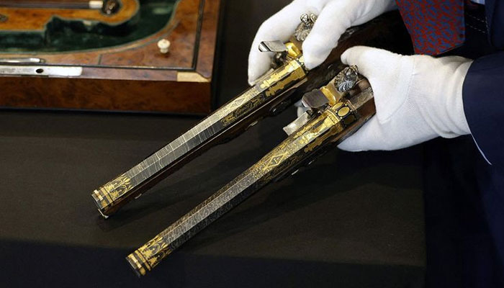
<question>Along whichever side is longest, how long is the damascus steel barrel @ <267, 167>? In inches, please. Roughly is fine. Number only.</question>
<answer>10</answer>
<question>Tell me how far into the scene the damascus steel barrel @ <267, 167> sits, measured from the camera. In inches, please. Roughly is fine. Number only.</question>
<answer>35</answer>
